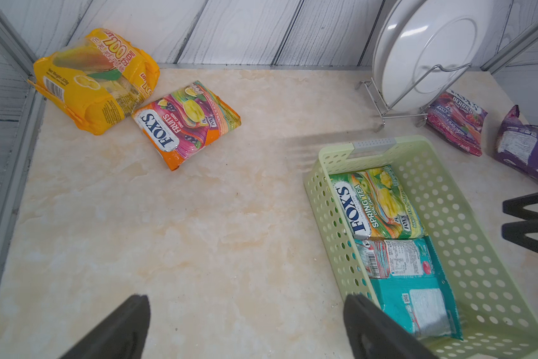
Viewed in portrait after a clockwise quarter-turn, does the puffy yellow bag seen at <96, 77> lie toward the bottom or top?
Answer: Top
Which vertical line of a 3x3 composition grid lies closer to the teal packet seen at <416, 300>: right or left?
Answer: Right
Would the NumPy slice img[:, img.shape[1] // 2:] include the teal packet seen at <416, 300>?
Answer: Yes
